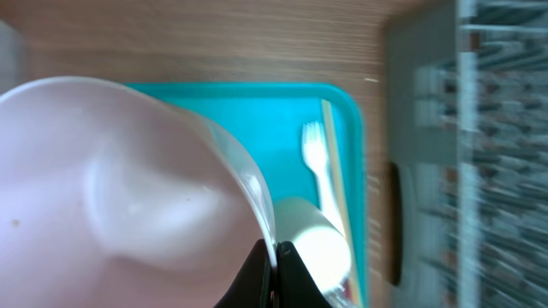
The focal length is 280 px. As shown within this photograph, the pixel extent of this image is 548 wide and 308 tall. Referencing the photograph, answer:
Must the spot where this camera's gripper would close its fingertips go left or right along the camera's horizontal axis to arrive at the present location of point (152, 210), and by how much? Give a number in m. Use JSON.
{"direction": "left", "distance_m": 0.058}

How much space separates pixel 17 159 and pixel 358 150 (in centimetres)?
28.5

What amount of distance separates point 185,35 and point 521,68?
0.375 meters

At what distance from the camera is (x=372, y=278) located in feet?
1.134

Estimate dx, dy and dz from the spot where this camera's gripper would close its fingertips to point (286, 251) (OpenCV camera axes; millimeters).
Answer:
(4, -5, -13)

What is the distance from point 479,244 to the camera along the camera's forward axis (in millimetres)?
365

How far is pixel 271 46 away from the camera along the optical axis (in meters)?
0.299

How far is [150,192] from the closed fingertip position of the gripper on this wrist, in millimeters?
71

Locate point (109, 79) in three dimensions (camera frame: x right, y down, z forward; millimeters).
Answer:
(-158, -72, 263)

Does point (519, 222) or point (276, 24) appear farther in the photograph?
point (519, 222)

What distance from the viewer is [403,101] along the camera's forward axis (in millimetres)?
301

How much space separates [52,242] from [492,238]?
1.500 ft

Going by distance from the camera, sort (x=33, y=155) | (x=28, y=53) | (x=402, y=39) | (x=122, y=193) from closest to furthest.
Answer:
(x=33, y=155) → (x=122, y=193) → (x=28, y=53) → (x=402, y=39)

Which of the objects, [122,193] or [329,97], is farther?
[329,97]

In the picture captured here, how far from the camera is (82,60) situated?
25.7 cm

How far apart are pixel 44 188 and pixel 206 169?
2.55 inches

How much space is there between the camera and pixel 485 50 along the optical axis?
0.986 feet

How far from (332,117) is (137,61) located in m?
0.210

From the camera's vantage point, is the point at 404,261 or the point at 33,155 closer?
the point at 33,155

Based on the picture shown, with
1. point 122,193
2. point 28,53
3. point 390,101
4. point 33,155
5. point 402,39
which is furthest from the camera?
point 390,101

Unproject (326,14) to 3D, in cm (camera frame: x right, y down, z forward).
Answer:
(5.8, -15.9, 31.2)

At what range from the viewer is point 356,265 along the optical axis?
32.5 cm

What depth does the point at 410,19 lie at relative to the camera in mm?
288

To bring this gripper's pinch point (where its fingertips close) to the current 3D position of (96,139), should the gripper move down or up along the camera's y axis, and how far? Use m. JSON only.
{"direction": "up", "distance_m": 0.040}

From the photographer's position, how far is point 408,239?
30.9cm

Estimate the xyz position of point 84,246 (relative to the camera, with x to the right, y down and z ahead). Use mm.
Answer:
(-85, 41, 123)

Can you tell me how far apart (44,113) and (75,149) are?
0.022 metres
